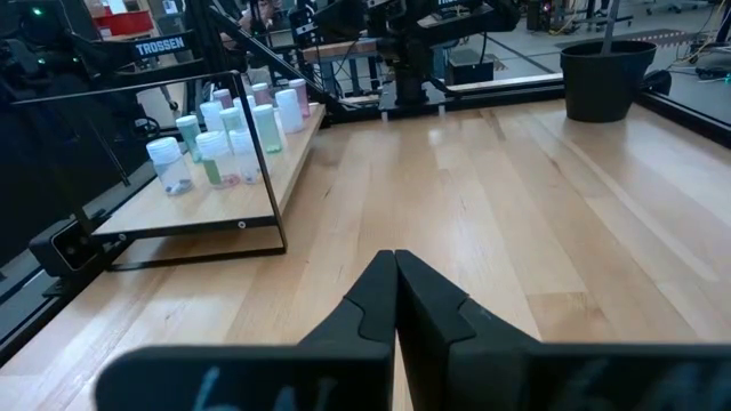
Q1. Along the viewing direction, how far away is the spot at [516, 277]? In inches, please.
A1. 11.6 inches

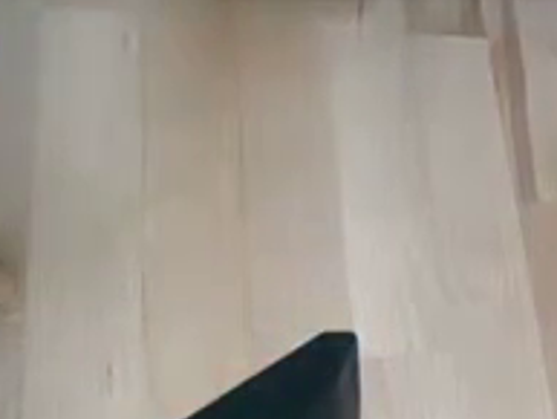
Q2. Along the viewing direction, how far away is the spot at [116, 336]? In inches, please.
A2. 17.1 inches

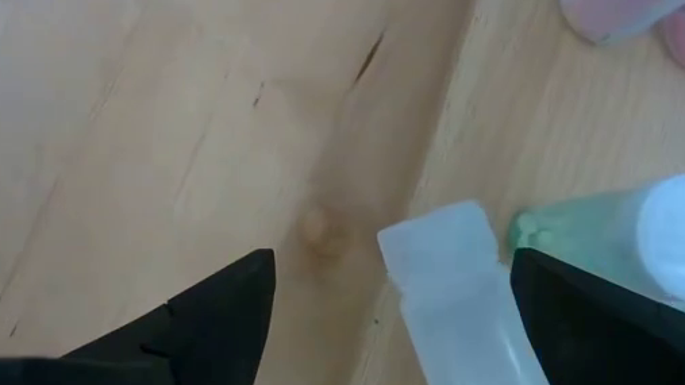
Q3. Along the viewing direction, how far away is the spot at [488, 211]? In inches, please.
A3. 5.9 inches

